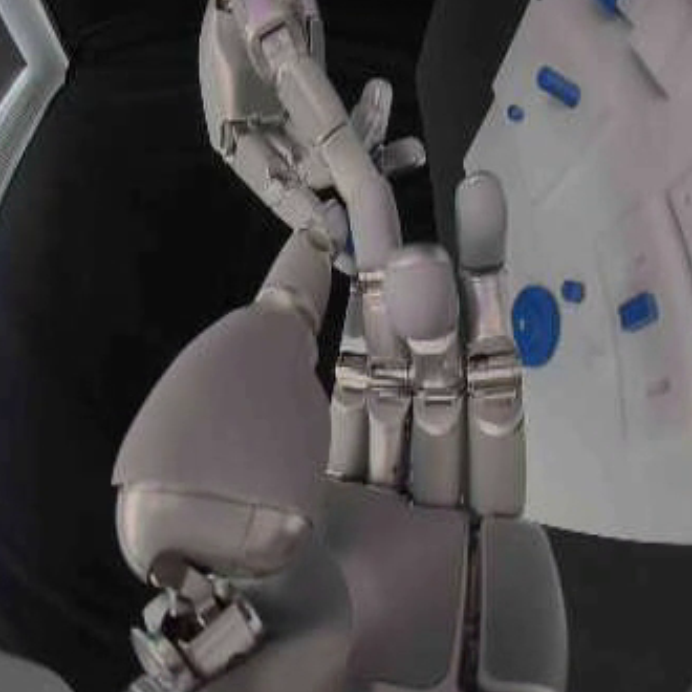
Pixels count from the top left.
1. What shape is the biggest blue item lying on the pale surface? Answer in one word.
Oval
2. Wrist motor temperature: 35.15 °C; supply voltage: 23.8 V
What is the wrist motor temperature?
The wrist motor temperature is 35.15 °C.
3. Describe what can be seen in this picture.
Two grey robotic hands reach toward each other over a dark background, with several small blue pieces lying on a pale surface to the right.
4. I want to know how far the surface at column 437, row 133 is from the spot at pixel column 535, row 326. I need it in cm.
Approximately 41.8 cm.
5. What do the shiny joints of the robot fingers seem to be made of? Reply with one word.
Metal
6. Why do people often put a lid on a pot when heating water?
A lid keeps the heat in, so the water boils faster.
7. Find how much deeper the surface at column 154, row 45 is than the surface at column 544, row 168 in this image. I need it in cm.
It's 45.4 cm deeper.
